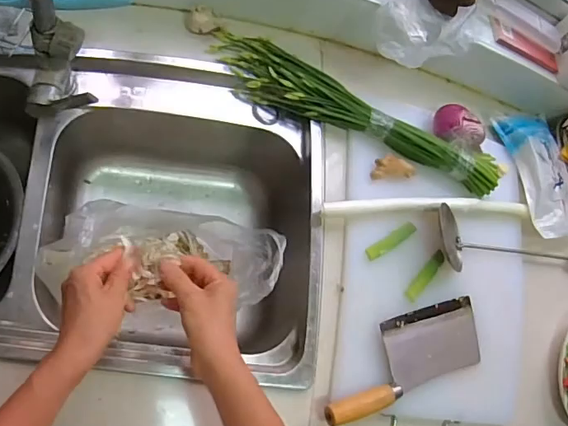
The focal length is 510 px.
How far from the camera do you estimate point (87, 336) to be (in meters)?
0.402

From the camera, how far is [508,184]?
77.9 cm

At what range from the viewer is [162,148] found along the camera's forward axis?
2.488 feet

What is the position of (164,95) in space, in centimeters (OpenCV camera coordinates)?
(-15.6, -16.6, 68.1)

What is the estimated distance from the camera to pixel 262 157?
75.1cm

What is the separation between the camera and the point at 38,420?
354 mm

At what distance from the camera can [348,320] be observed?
625 millimetres

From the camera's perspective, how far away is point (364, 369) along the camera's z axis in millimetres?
611

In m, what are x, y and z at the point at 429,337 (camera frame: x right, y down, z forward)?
(0.198, 0.151, 0.639)

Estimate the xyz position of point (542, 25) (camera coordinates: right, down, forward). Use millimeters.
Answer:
(470, -341, 766)

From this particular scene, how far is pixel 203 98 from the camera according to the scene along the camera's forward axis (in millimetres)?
691

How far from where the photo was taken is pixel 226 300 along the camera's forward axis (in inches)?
18.89
